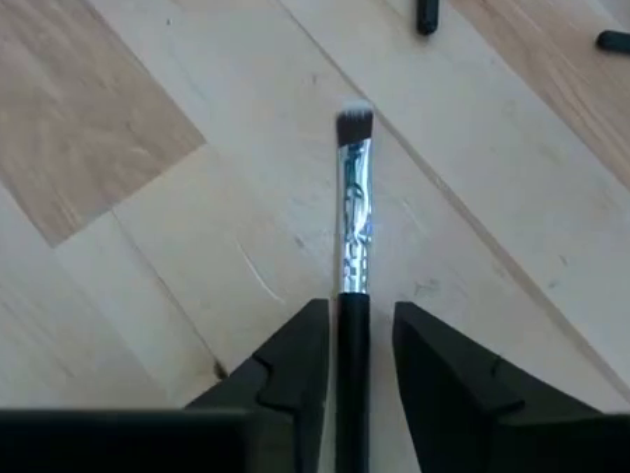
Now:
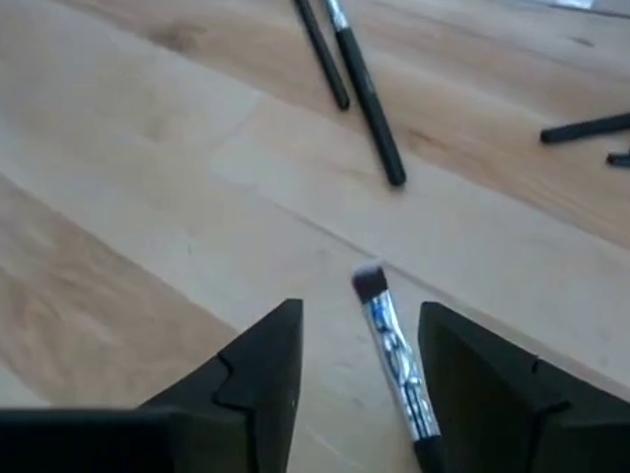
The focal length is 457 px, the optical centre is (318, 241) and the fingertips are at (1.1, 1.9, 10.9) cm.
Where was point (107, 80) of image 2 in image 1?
out of view
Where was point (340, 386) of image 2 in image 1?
[289, 223]
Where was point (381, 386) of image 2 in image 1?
[328, 234]
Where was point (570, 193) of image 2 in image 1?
[599, 111]
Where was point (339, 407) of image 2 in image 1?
[281, 242]
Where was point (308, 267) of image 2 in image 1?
[295, 90]
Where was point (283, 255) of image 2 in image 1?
[272, 66]
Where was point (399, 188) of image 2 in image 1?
[424, 38]
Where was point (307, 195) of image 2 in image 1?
[322, 7]
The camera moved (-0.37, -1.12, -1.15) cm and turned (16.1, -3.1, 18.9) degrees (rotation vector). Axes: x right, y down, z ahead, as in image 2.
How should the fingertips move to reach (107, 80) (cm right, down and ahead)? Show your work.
In image 1: out of view, so can't triangulate
Depth by eye ≈ 19.6 cm
Right of the camera ≈ -9.2 cm
Down from the camera ≈ -7.0 cm
From the fingertips = (right, down, depth) − fingertips = (-9.2, -7.0, 19.6) − (1.1, 1.9, 10.9) = (-10.3, -8.9, 8.7) cm
Is that point where the fingertips would close? no
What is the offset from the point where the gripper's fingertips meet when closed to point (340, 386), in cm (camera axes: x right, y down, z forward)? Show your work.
In image 1: (289, 223)
Lens distortion: small
Corrected for the turn = (289, 223) rotated by (-16.1, 3.1, -18.9) degrees = (330, 358)
Parallax in y = 358 − 386 = -28 px
Pixels from centre = 358 − 241 = 117 px
Depth = (focal length × move down − pixels from centre × move ahead) / parallax = (457 × (-1.12) − 117 × (-1.15)) / (-28) = (-511.84 − (-134.55)) / (-28) = -377.29 / (-28) = 13.5 cm
Right of the camera = (x − centre x) × depth / focal length = (340 − 318) × 13.5 / 457 = 0.6 cm
Down from the camera = (y − centre y) × depth / focal length = (386 − 241) × 13.5 / 457 = 4.3 cm
From the fingertips = (right, down, depth) − fingertips = (0.6, 4.3, 13.5) − (1.1, 1.9, 10.9) = (-0.5, 2.4, 2.6) cm
Is that point where the fingertips would close? no
